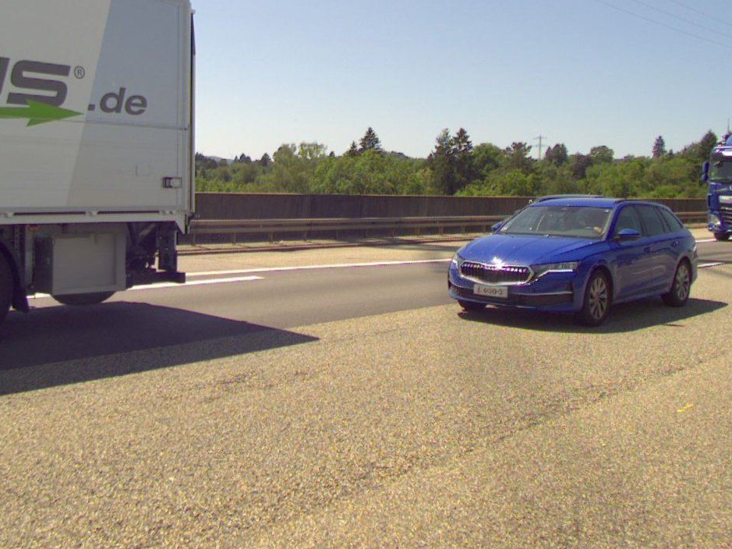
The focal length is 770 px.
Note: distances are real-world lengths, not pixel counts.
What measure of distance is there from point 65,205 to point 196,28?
8.63 feet

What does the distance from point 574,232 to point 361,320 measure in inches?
124

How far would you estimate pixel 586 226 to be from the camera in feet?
33.5

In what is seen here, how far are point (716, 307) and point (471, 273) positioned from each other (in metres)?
3.78

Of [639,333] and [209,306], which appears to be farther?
[209,306]

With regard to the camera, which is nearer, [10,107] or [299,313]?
[10,107]

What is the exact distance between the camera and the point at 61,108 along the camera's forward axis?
7.35 metres

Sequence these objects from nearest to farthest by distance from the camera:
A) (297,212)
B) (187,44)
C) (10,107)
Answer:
(10,107) → (187,44) → (297,212)

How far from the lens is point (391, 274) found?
47.2 ft

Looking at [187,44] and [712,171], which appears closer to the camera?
[187,44]

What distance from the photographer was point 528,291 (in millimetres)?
9299

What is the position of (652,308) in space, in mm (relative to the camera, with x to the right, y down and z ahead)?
(3734, 400, 11259)

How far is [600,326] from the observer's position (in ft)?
31.2

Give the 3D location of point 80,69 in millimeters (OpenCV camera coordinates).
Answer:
(-2938, -2018, 7512)

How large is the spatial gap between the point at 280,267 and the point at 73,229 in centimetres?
778

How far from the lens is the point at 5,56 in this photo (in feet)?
22.4

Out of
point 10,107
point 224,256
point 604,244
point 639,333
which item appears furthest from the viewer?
point 224,256

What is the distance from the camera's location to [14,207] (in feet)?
23.1

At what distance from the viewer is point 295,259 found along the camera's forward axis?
17.3m

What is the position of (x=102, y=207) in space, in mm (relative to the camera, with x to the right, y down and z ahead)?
(-2771, -668, 7817)

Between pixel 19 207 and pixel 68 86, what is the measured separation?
1297 millimetres

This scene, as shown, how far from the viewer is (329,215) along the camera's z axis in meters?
23.8

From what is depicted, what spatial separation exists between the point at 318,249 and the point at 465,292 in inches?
425
